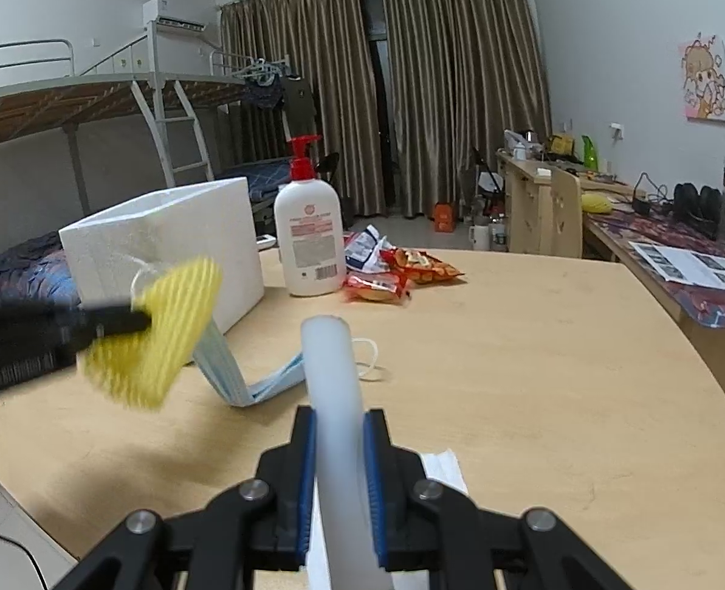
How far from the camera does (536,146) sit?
2.368 meters

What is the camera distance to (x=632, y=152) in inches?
54.10

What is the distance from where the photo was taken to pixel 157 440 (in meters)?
0.248

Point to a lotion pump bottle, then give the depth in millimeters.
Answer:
[309,237], 435 millimeters

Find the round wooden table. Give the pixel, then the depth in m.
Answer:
[552, 371], 0.298 m

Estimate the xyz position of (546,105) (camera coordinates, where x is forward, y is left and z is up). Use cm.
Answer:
(285.2, -172.2, 178.3)

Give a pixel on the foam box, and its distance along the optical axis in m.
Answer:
[169, 249], 0.304 m

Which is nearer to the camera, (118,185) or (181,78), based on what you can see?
(181,78)

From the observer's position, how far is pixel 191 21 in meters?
2.722

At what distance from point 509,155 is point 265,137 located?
98.71 inches

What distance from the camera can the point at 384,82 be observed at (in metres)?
3.393

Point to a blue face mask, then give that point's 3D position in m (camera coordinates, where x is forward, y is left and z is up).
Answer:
(224,373), at (0.256, 0.101, -0.057)

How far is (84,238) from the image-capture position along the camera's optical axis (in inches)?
12.03

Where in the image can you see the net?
(163, 334)

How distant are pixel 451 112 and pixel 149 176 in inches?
109.94

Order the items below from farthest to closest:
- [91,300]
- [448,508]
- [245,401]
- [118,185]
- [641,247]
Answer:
[118,185] → [641,247] → [91,300] → [245,401] → [448,508]

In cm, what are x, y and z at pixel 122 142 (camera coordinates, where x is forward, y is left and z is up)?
(238.7, 191.0, 129.0)

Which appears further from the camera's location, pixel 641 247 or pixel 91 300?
pixel 641 247

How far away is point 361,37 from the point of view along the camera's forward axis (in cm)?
304.5

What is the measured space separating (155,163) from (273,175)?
1.100 metres

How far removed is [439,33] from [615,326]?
355.9 centimetres

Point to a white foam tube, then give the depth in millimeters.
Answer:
(339, 413), 119 millimeters

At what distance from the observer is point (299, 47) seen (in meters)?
3.191
